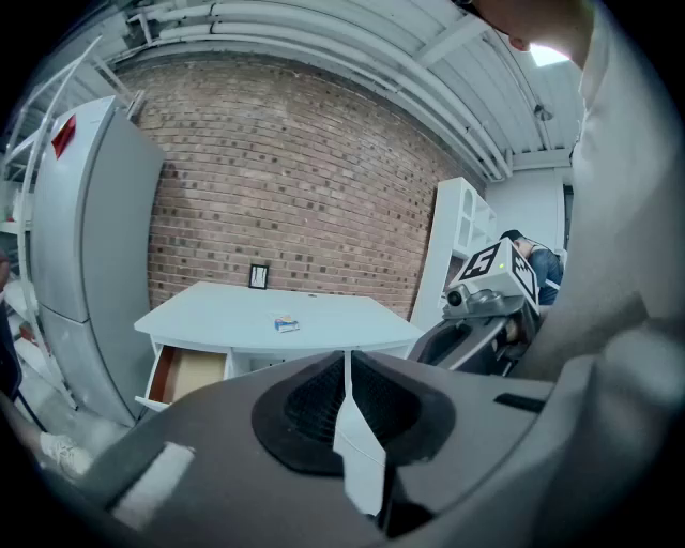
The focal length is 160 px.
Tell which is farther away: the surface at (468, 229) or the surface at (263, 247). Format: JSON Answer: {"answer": "surface at (468, 229)"}
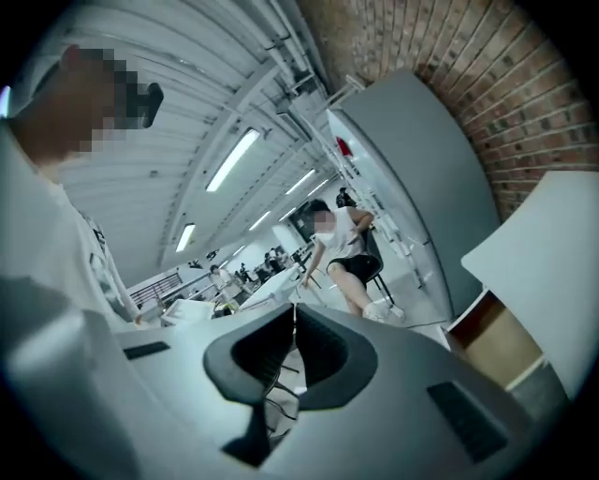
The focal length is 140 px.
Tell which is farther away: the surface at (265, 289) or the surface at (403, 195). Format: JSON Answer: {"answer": "surface at (265, 289)"}
